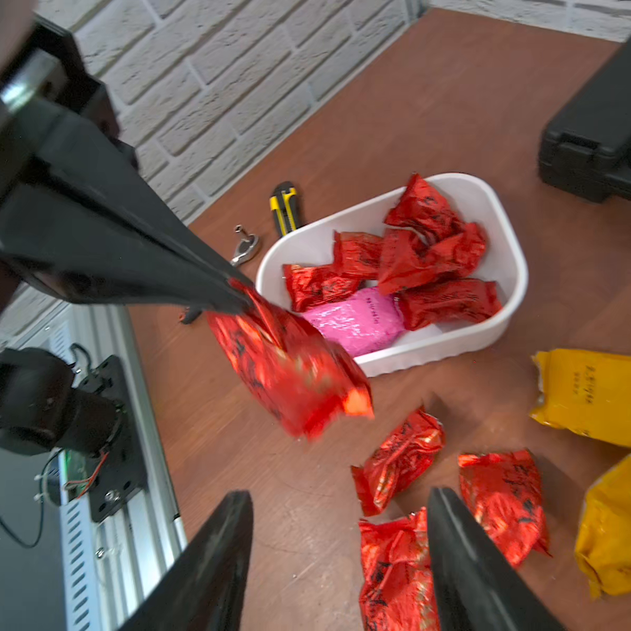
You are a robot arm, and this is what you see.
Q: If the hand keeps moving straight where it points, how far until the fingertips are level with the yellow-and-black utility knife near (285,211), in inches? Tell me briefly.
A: Around 17.4 in forward.
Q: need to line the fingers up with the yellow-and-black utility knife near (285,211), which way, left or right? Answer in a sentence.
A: The answer is left.
